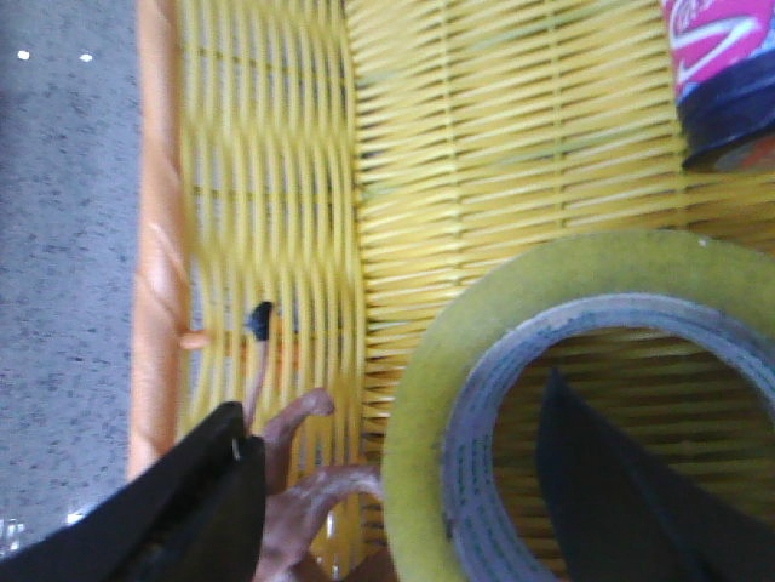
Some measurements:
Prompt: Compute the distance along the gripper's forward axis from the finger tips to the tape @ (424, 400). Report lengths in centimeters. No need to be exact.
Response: 3cm more.

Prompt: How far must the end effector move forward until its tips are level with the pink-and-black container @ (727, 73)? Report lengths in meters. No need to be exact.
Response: That'd be 0.05m.

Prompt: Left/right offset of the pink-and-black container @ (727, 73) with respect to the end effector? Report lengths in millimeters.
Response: 77mm to the right to line up with the pink-and-black container @ (727, 73).

